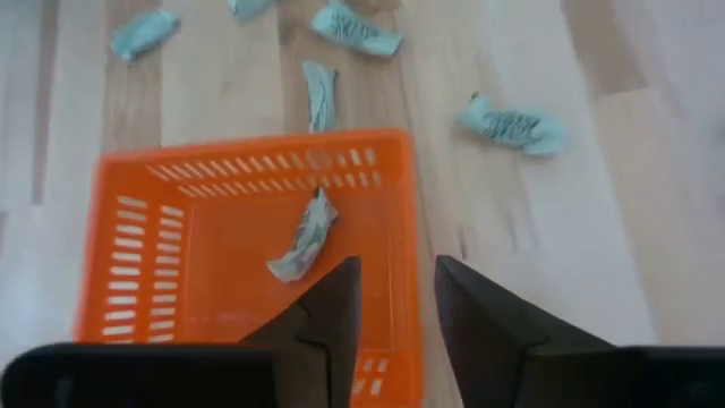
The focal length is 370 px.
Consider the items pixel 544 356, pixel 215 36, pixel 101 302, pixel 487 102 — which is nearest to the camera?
pixel 544 356

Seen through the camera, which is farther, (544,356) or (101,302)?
(101,302)

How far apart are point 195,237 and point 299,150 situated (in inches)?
3.92

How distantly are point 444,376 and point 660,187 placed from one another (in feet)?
0.479

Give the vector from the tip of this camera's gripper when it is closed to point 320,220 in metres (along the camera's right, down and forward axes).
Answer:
(-0.033, -0.011, 0.084)

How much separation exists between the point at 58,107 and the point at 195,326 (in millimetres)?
198

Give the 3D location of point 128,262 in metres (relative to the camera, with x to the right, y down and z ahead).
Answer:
(-0.119, 0.028, 0.185)

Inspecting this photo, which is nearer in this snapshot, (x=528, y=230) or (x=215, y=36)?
(x=528, y=230)

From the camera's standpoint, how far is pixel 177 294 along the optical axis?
0.690 feet

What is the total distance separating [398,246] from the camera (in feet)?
0.622

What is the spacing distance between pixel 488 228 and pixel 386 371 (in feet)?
0.294

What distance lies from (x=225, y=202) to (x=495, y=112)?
16.2 cm

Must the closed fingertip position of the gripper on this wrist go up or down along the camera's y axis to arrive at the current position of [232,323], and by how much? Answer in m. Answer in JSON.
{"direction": "down", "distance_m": 0.047}

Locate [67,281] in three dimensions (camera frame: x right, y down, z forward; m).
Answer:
(-0.190, 0.048, 0.233)

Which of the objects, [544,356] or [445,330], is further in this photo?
[445,330]

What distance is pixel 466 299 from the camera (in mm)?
80

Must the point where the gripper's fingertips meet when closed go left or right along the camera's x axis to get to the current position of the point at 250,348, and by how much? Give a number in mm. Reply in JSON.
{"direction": "left", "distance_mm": 21}

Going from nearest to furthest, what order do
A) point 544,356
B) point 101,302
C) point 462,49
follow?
1. point 544,356
2. point 101,302
3. point 462,49

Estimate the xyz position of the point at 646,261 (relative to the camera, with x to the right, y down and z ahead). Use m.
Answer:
(0.140, 0.027, 0.179)

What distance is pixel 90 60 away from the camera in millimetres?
270

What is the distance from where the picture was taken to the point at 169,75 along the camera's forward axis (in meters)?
0.254

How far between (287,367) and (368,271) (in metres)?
0.163

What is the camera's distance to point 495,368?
0.068 m

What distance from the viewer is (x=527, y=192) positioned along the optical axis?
19.6 cm

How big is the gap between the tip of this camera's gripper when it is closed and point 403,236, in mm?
38

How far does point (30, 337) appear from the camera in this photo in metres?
0.230

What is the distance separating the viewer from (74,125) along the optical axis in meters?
0.259
